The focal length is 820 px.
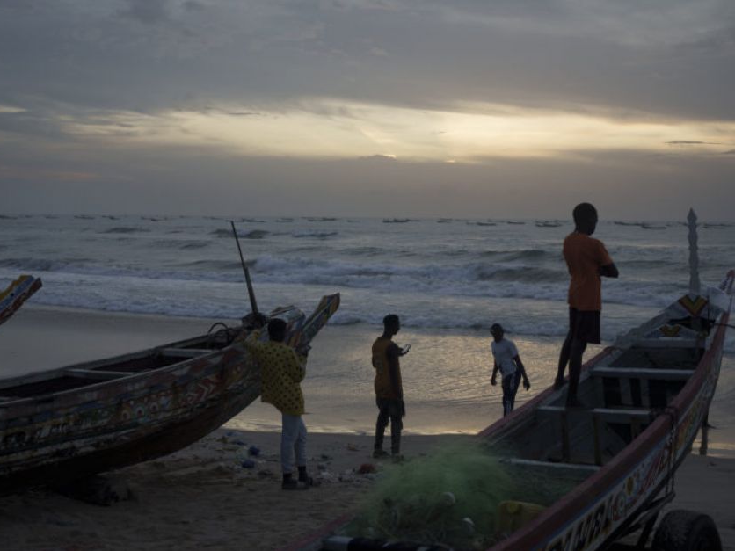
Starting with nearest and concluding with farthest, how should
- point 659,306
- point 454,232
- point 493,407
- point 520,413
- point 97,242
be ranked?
point 520,413 → point 493,407 → point 659,306 → point 97,242 → point 454,232

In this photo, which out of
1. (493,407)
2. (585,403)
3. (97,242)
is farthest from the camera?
(97,242)

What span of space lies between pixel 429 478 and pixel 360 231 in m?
72.3

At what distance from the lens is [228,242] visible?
194 ft

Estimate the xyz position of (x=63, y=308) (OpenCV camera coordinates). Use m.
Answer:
(-8.60, 0.95, 23.48)

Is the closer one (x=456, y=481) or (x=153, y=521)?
(x=456, y=481)

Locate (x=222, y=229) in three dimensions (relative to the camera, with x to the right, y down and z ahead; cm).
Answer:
(-1388, -439, 7923)

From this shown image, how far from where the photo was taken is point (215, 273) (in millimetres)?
35981

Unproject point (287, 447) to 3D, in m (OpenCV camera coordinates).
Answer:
(-0.72, 1.54, 7.33)

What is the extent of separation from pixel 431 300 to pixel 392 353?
60.0 ft

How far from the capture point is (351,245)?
54.4 m

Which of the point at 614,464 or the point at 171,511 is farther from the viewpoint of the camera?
the point at 171,511

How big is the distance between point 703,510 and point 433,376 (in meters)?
7.09

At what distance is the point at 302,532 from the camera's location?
6305 mm

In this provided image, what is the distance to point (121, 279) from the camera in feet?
110

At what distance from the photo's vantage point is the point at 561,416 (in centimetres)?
559

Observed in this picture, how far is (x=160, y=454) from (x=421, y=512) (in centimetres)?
427

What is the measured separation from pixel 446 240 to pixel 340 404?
1984 inches

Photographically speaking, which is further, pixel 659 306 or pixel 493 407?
pixel 659 306

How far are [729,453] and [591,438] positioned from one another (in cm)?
393

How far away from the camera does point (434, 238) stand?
6388cm

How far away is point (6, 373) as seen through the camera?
45.1ft

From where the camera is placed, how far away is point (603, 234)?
72.4 meters
